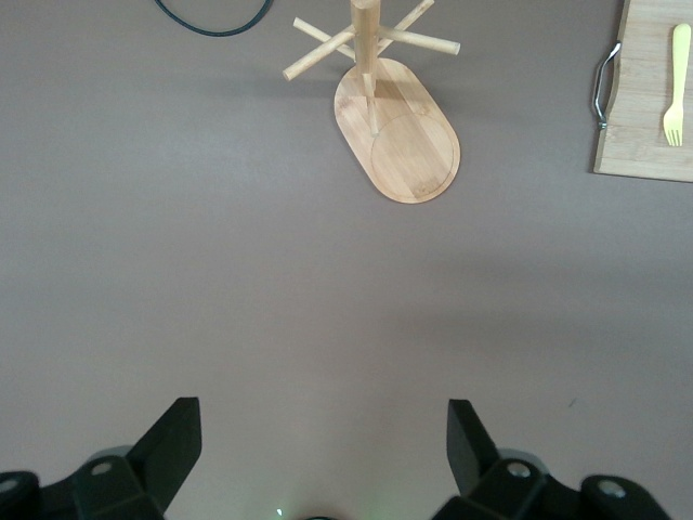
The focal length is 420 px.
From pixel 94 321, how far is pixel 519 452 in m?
0.722

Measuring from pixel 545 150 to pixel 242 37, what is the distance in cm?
46.9

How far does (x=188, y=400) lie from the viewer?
14.5cm

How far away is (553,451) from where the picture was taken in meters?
0.679

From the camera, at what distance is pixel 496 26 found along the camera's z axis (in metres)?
0.587

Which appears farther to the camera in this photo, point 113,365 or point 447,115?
point 113,365

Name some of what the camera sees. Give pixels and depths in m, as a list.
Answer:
- rack (401, 135): 0.603 m

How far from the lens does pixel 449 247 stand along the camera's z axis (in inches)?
25.01

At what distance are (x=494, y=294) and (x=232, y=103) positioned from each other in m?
0.486

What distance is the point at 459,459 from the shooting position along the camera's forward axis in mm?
133

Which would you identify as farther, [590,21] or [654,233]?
[654,233]

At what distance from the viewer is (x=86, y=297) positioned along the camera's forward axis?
66.7cm

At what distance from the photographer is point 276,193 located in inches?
24.90

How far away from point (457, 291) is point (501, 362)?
0.135 m

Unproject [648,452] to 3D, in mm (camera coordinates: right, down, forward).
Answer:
(482, 303, 673)

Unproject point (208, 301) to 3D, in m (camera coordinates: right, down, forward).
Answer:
(-0.223, 0.058, 0.661)

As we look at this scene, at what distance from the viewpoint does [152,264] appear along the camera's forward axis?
655 millimetres

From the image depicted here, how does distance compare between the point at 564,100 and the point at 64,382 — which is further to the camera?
the point at 64,382
